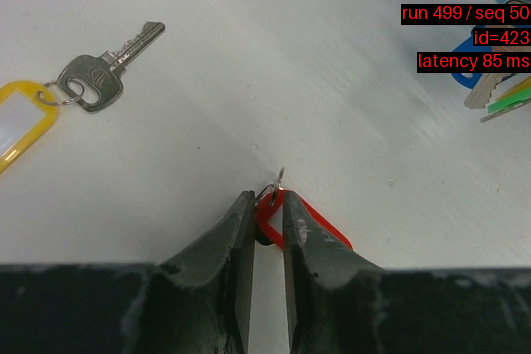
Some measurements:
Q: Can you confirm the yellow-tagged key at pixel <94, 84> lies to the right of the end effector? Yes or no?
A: no
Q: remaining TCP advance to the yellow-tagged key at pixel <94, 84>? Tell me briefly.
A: Around 4 cm forward.
